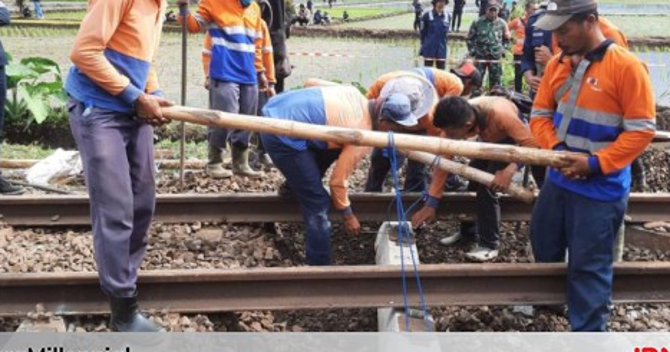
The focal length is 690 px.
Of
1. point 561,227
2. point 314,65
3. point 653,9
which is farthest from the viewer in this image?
point 653,9

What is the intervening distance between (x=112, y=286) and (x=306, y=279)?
1063 millimetres

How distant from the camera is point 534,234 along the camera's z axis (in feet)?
13.8

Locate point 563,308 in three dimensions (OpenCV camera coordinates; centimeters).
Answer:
(142, 82, 431)

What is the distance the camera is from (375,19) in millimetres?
38970

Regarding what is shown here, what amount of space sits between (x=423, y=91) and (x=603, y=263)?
1.70 m

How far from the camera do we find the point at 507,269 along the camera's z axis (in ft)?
13.3

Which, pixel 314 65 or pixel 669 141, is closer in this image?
pixel 669 141

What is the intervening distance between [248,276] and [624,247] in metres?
3.09

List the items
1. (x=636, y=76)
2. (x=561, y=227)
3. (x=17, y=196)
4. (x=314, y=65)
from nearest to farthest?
(x=636, y=76) < (x=561, y=227) < (x=17, y=196) < (x=314, y=65)

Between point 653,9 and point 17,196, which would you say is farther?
point 653,9

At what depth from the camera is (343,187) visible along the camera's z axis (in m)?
4.54

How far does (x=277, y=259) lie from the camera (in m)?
5.04

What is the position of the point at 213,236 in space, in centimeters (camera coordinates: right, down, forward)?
(-92, 46, 526)

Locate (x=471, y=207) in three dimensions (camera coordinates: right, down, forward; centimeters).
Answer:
(106, 25, 539)

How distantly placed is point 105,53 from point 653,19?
1545 inches

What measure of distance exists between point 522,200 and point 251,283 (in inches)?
81.2

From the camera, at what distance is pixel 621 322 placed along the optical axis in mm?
4217

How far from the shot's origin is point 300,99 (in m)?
4.63

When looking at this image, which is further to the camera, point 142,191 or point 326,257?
point 326,257

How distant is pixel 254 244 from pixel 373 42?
21.8m

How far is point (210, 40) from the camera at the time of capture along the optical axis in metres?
6.71

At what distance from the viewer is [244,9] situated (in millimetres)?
6719
